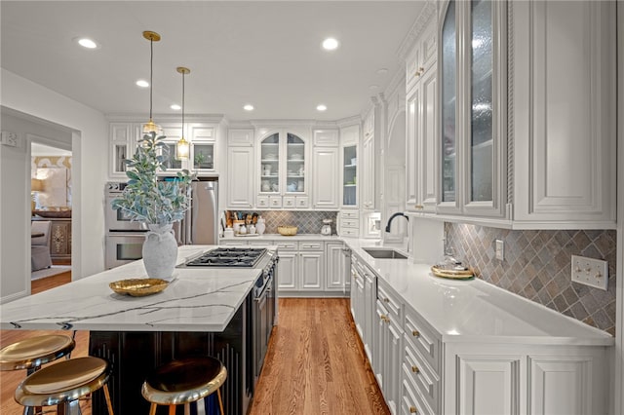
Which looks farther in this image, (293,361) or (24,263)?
(24,263)

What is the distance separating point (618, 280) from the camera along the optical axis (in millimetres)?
1155

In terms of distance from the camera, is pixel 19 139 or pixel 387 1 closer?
pixel 387 1

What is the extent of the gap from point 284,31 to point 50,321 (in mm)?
2384

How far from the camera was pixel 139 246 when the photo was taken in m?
4.88

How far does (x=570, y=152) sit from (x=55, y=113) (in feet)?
16.5

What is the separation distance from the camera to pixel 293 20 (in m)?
2.47

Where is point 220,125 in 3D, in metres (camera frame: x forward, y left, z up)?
(5.05, 1.37, 1.24)

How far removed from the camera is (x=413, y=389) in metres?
1.59

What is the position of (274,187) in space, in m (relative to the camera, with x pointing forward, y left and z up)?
(5.35, 0.60, 0.32)

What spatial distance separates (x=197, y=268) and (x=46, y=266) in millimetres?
6494

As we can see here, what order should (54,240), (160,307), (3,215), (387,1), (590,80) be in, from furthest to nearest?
(54,240) → (3,215) → (387,1) → (160,307) → (590,80)

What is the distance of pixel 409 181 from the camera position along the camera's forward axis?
8.45ft

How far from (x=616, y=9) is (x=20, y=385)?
266cm

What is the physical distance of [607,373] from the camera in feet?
3.94

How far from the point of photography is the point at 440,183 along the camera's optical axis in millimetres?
1943

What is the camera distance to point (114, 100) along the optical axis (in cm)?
437

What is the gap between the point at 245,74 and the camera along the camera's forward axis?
3457 millimetres

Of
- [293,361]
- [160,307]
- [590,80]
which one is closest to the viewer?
[590,80]

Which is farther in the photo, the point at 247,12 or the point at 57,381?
the point at 247,12

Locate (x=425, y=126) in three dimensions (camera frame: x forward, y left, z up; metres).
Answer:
(2.24, -0.76, 0.54)

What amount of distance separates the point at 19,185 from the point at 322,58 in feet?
15.4

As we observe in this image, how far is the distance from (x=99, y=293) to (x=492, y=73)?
2.14 m
